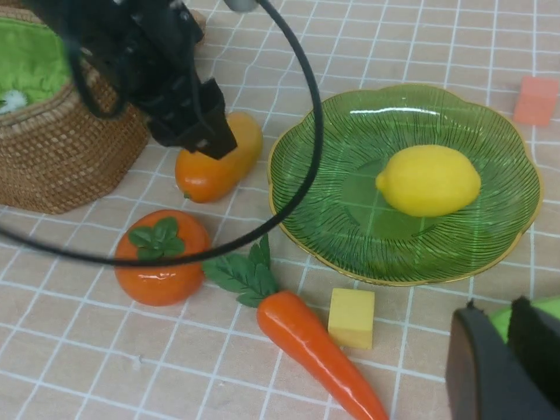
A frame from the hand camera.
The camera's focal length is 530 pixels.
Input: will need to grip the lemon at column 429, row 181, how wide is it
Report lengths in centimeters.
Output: That'd be about 6.4 cm.
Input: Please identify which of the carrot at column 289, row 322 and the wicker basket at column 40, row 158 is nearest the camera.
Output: The carrot is the nearer one.
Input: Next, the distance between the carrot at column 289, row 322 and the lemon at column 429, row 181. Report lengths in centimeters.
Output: Roughly 17.0 cm in a straight line.
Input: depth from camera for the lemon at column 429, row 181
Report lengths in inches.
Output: About 17.9 in.
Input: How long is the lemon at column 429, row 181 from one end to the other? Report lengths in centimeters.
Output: Probably 9.2 cm.
